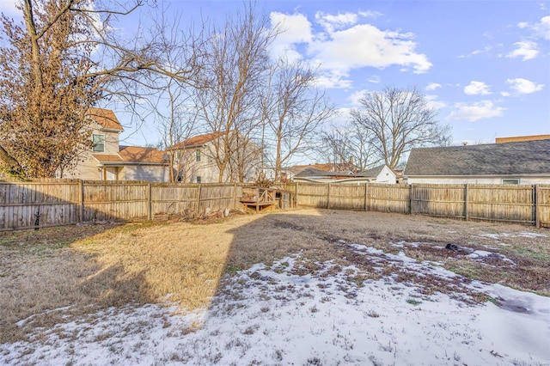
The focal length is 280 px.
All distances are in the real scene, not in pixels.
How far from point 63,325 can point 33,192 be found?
731 centimetres

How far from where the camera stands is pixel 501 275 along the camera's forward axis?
15.0 feet

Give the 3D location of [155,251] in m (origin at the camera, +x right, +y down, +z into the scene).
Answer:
(-2.56, 1.46, 6.01)

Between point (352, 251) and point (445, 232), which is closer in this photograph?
point (352, 251)

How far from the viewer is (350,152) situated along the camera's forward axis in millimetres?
36062

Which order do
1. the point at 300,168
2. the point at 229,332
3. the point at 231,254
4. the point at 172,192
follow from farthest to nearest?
the point at 300,168 > the point at 172,192 > the point at 231,254 > the point at 229,332

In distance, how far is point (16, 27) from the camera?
8.66 m

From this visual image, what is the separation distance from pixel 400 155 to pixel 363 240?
2904cm

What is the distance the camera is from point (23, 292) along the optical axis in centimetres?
375

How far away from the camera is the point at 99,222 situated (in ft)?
30.8

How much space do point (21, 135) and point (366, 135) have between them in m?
32.6

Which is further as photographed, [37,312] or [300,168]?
[300,168]

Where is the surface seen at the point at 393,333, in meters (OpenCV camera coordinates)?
(1.16, 1.48, 2.77)

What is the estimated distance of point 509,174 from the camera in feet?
48.0

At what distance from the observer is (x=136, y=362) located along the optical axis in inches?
91.2

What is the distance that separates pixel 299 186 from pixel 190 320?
1457 centimetres

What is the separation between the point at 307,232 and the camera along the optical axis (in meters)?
8.38

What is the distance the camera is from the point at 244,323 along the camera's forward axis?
2975mm

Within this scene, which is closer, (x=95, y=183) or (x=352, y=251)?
(x=352, y=251)

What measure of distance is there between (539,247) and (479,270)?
3.46 metres

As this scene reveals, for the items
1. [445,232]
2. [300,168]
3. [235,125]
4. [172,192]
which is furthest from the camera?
[300,168]

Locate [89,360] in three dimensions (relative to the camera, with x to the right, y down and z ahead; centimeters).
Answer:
(-155, 148, 235)

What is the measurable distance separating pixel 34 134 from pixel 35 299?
7.35 metres
